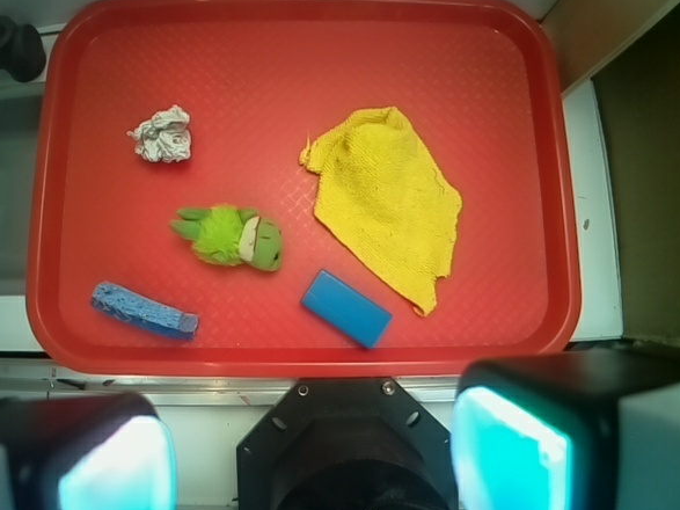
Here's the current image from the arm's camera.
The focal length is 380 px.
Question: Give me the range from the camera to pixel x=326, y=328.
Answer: 27.3 cm

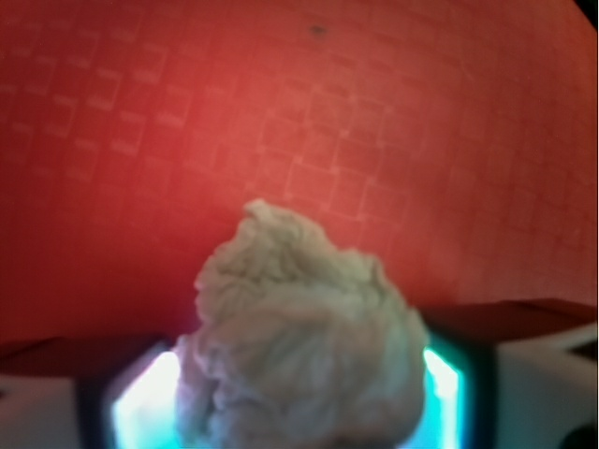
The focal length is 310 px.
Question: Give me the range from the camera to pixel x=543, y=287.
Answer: 7.3 cm

